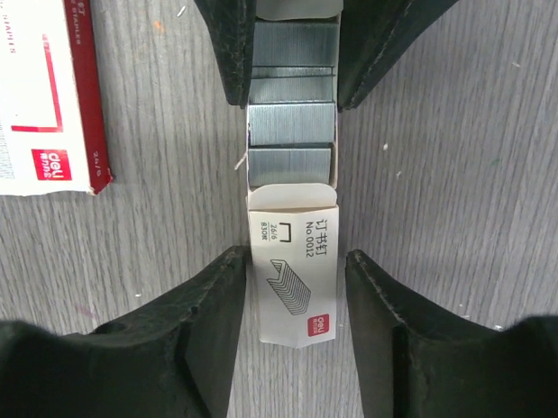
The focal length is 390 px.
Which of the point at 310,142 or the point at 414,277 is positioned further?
the point at 414,277

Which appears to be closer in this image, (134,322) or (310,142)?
(134,322)

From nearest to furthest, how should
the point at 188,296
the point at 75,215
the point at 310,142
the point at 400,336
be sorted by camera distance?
the point at 400,336 < the point at 188,296 < the point at 310,142 < the point at 75,215

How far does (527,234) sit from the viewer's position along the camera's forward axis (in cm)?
15.2

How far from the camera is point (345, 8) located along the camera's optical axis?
4.03 inches

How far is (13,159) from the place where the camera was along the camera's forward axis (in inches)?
4.68

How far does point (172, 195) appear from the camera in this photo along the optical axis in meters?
0.14

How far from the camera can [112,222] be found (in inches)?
5.71

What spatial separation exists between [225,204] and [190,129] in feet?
0.10

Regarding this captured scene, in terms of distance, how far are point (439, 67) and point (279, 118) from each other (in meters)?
0.06

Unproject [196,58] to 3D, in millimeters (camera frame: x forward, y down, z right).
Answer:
(125, -48, -26)

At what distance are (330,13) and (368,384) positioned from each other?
0.330 feet

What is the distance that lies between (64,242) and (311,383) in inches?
4.74

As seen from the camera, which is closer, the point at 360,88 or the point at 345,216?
the point at 360,88

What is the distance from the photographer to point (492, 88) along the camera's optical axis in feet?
0.43

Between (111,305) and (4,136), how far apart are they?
0.244 feet

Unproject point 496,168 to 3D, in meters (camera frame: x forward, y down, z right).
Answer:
(0.141, -0.015, 0.082)

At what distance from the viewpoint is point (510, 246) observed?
0.15 meters

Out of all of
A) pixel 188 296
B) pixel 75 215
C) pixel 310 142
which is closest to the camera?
pixel 188 296

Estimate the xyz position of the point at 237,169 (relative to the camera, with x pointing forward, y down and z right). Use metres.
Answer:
(0.139, -0.014, -0.014)

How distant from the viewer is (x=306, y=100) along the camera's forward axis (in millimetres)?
118

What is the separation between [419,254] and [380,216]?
0.03m

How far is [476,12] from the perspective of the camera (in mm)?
121
